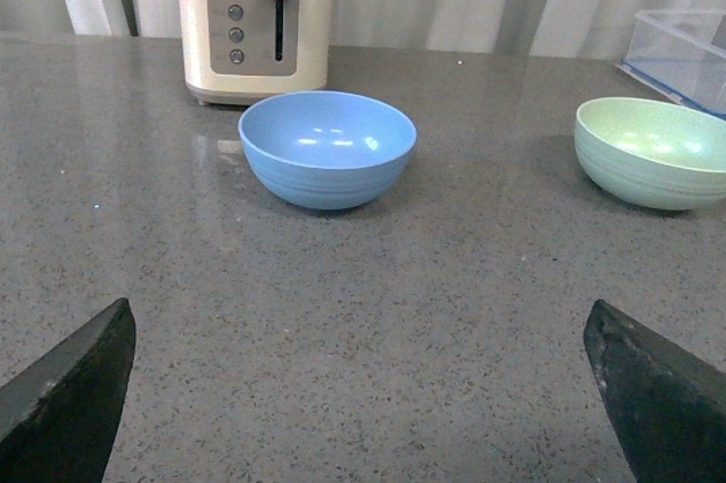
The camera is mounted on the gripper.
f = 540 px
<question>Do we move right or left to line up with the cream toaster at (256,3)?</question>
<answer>For the cream toaster at (256,3), it's left.</answer>
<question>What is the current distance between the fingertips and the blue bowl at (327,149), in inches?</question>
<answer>Approximately 15.0 inches.</answer>
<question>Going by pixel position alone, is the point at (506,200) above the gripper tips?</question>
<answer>Yes.</answer>
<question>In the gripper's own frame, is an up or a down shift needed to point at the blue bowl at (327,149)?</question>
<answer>The gripper should go down.</answer>
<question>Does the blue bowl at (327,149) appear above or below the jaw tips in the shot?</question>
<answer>The blue bowl at (327,149) appears above the jaw tips in the shot.</answer>
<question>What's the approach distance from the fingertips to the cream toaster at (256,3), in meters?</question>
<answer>Around 0.445 meters forward.</answer>
